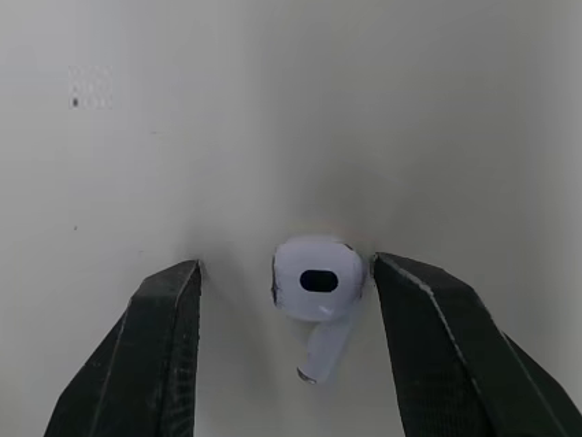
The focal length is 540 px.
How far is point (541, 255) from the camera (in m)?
0.099
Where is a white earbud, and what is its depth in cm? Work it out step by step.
Position in the image: (318, 273)
Edges: (282, 309), (358, 309)
Size in pixels = 358 − 282 = 76 px
Physical size ≈ 1.4 cm
Depth = focal length × physical size ÷ size in pixels = 540 × 1.4 ÷ 76 = 9.9 cm
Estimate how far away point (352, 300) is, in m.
0.098
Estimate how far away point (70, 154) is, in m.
0.096
